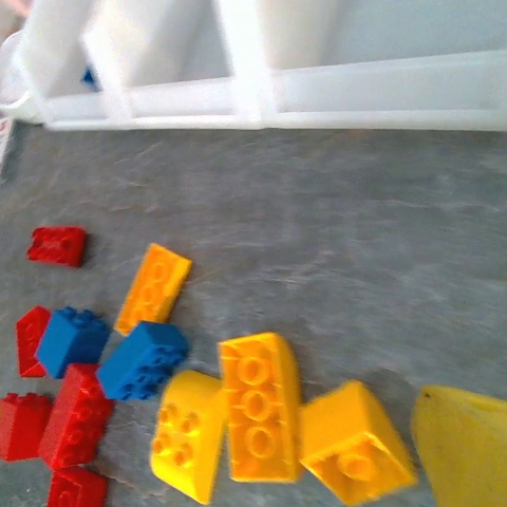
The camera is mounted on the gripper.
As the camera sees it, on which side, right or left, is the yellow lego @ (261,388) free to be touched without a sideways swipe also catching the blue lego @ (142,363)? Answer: right
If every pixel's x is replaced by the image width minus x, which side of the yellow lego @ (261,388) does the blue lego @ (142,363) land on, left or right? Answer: right
